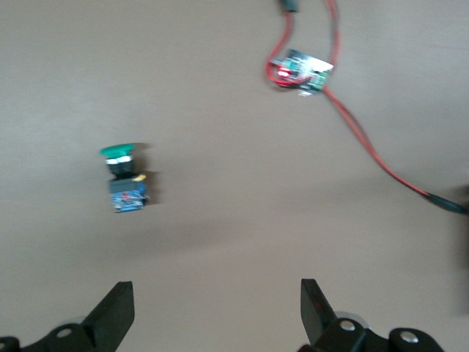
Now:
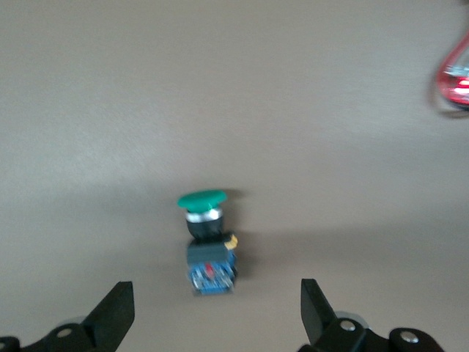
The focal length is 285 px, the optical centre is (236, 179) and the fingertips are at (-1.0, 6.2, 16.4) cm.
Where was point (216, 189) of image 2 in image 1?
[129, 143]
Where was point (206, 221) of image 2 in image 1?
[120, 162]
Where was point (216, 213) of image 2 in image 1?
[128, 158]
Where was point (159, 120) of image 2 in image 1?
[84, 95]
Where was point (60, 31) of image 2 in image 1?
out of view
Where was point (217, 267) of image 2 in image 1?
[131, 194]
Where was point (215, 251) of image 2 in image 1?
[127, 182]
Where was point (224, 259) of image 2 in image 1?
[136, 188]
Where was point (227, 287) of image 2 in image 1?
[138, 206]
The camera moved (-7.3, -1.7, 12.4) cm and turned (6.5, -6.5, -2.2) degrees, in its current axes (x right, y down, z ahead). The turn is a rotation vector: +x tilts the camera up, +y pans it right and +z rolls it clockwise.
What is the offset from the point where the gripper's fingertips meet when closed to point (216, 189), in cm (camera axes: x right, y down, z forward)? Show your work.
In image 1: (129, 143)
Lens distortion: small
With the camera's turn undone = (129, 143) rotated by (-6.5, 6.5, 2.2) degrees = (166, 173)
Parallax in x = 166 - 216 = -50 px
Pixels from centre = 166 - 236 = -70 px
Depth = (focal length * move right - pixels from centre * move ahead) / parallax = (285 * (-7.3) - (-70) * 12.4) / (-50) = (-2080.5 - (-868)) / (-50) = -1212.5 / (-50) = 24.2 cm
Right of the camera = (x - centre x) * depth / focal length = (216 - 236) * 24.2 / 285 = -1.7 cm
Down from the camera = (y - centre y) * depth / focal length = (189 - 179) * 24.2 / 285 = 0.8 cm
From the fingertips = (right, down, depth) - fingertips = (-1.7, 0.8, 24.2) - (-1.0, 6.2, 16.4) = (-0.7, -5.4, 7.8) cm
If I closed now, would that point be between the fingertips? no
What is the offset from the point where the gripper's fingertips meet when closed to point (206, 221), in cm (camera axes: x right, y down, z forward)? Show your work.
In image 1: (120, 162)
Lens distortion: small
With the camera's turn undone = (120, 162) rotated by (-6.5, 6.5, 2.2) degrees = (156, 191)
Parallax in x = 156 - 206 = -50 px
Pixels from centre = 156 - 236 = -80 px
Depth = (focal length * move right - pixels from centre * move ahead) / parallax = (285 * (-7.3) - (-80) * 12.4) / (-50) = (-2080.5 - (-992)) / (-50) = -1088.5 / (-50) = 21.8 cm
Right of the camera = (x - centre x) * depth / focal length = (206 - 236) * 21.8 / 285 = -2.3 cm
Down from the camera = (y - centre y) * depth / focal length = (221 - 179) * 21.8 / 285 = 3.2 cm
From the fingertips = (right, down, depth) - fingertips = (-2.3, 3.2, 21.8) - (-1.0, 6.2, 16.4) = (-1.3, -3.0, 5.4) cm
If I closed now, would that point be between the fingertips? no
